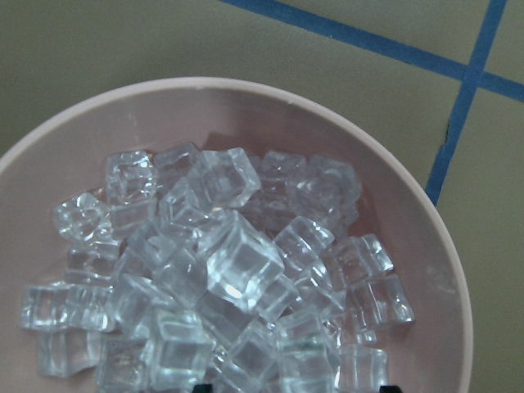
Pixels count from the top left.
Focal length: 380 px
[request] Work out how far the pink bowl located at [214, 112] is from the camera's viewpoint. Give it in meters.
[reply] 0.15 m
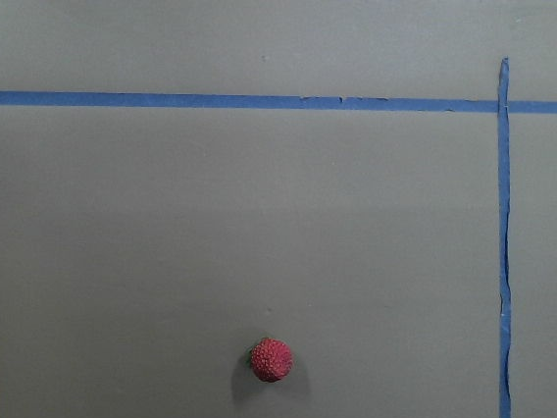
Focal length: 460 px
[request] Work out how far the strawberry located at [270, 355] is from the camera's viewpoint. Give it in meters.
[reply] 0.32 m
